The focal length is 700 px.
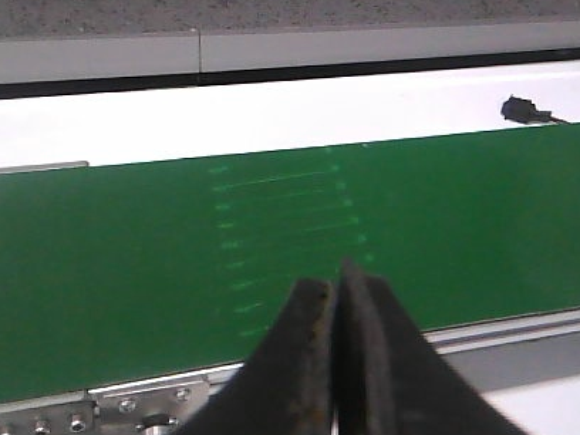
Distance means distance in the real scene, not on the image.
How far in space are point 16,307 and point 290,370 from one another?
0.976 feet

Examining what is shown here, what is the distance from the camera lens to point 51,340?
341mm

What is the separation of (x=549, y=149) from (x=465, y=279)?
136 millimetres

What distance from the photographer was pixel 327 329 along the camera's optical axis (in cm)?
10.2

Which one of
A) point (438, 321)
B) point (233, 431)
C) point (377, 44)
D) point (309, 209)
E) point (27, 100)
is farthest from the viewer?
point (377, 44)

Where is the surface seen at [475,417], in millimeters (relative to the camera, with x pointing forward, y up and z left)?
(76, -21, -20)

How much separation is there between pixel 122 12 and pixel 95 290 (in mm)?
261

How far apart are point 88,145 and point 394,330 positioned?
0.477 metres

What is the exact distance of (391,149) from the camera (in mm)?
449

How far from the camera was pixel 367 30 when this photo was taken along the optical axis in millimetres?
600

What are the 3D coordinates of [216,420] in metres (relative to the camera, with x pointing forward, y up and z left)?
(0.075, -0.021, 0.007)

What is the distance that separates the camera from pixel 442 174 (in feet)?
1.429

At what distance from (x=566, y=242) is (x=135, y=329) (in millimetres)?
243

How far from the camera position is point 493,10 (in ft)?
1.963

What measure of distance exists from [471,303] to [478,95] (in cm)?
30.1

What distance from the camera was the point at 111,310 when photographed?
355mm

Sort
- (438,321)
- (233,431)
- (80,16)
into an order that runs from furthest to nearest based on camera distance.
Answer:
(80,16) > (438,321) > (233,431)

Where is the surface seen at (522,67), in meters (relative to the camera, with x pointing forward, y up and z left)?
(0.654, 0.145, -0.225)

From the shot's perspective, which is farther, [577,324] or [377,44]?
[377,44]

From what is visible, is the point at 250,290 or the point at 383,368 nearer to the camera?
the point at 383,368

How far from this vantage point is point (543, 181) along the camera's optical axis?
0.435 metres

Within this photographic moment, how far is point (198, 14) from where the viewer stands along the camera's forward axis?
54.9 cm

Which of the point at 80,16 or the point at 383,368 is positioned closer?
the point at 383,368
